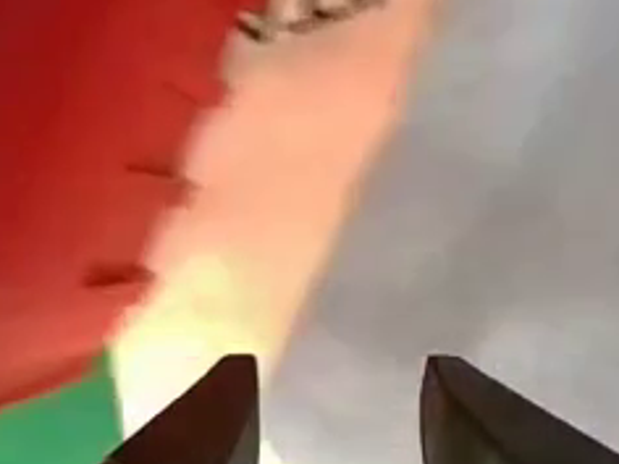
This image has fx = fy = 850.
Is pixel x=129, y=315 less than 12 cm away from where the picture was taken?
nope
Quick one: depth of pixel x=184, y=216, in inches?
approximately 10.8 in
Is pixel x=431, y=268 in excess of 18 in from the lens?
nope
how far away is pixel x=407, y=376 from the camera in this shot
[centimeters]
approximately 25.4 cm
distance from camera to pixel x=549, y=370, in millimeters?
approximately 243 mm
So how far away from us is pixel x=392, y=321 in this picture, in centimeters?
approximately 25.5 cm
